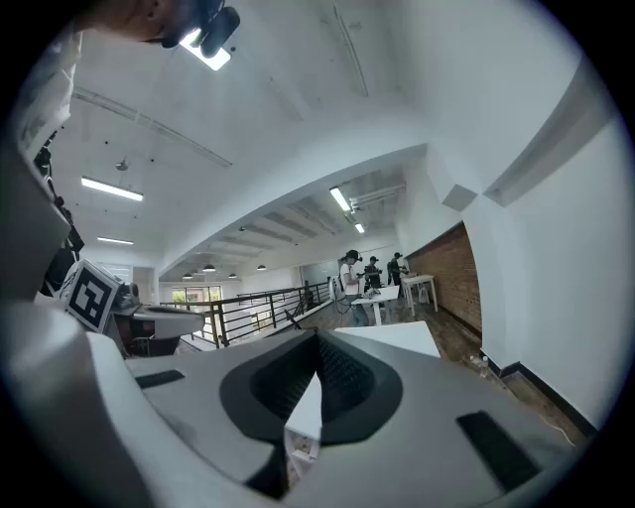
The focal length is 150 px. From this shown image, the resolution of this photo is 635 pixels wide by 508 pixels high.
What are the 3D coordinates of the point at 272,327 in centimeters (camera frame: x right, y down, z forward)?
(-100.1, 167.7, 300.0)

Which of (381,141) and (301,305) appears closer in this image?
(381,141)

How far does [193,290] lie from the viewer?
499.4 cm

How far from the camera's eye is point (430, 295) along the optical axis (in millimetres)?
2664

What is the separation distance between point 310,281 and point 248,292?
214.0 cm

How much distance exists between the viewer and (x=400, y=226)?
12.928 feet

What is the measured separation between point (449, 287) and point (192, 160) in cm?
431.7

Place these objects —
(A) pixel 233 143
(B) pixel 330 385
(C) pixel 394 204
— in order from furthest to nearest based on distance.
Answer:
(C) pixel 394 204 → (A) pixel 233 143 → (B) pixel 330 385

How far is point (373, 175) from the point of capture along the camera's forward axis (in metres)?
2.613

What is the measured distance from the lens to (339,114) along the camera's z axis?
1.304m

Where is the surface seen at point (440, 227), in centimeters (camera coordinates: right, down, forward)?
(160.8, -31.7, 163.6)

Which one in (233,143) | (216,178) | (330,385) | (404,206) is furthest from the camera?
(404,206)

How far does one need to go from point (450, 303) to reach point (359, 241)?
3.266 m

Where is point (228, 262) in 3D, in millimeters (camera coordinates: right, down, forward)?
(-3297, 397, 5036)

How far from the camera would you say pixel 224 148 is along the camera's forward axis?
5.436 ft

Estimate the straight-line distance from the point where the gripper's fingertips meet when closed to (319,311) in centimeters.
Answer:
454.3

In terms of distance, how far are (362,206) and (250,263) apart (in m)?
4.133

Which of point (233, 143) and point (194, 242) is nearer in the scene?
point (233, 143)

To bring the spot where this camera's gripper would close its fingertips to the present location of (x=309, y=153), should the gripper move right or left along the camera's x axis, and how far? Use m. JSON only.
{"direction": "left", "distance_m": 0.087}

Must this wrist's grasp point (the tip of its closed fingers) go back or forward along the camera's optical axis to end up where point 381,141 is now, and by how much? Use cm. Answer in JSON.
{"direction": "forward", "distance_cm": 101.6}

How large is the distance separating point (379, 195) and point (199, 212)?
351.2cm

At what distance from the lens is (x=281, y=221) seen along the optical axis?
3788mm

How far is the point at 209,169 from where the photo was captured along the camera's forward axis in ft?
6.264

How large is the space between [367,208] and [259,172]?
2.958m

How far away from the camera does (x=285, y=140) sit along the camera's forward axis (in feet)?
5.164

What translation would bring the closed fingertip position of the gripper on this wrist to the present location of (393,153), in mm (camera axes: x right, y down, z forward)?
(672, -922, 990)

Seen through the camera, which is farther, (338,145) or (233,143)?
(233,143)
